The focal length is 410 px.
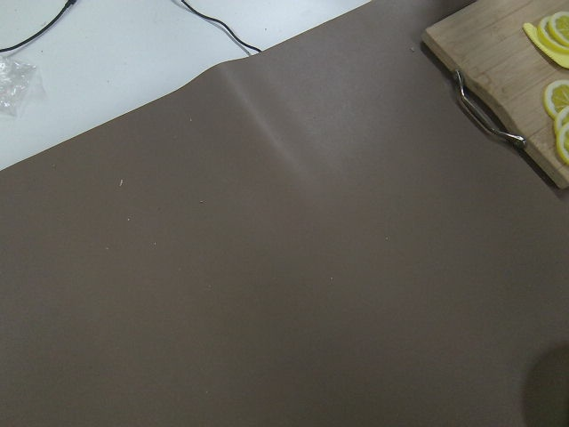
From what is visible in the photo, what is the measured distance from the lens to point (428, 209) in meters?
0.437

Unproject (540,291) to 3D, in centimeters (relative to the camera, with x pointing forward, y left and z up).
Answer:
(41.1, -25.5, -7.5)

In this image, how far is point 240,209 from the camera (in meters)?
0.432

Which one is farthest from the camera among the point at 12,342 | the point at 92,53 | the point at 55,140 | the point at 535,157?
the point at 92,53

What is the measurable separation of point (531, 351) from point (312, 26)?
1.738ft

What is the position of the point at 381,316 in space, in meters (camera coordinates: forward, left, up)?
(0.400, -0.094, -0.097)

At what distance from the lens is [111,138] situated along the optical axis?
17.95 inches

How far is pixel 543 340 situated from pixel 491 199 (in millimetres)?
147

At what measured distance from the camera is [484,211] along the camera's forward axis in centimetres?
43.7

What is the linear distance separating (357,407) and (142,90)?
1.644 ft

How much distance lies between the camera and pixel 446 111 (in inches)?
18.74

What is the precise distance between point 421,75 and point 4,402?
1.794 ft

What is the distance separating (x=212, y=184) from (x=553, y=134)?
0.375 meters

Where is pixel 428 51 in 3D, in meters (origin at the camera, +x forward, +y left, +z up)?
(0.503, -0.175, 0.200)

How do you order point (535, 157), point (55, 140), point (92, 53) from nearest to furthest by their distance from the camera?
point (535, 157), point (55, 140), point (92, 53)

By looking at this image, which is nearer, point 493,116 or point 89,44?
point 493,116

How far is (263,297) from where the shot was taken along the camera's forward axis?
40.4 centimetres

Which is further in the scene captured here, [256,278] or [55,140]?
[55,140]

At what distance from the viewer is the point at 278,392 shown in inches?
14.80

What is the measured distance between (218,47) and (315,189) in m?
0.323

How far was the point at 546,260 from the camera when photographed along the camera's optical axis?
1.384 feet

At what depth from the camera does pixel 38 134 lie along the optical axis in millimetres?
570

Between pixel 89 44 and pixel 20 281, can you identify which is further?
pixel 89 44
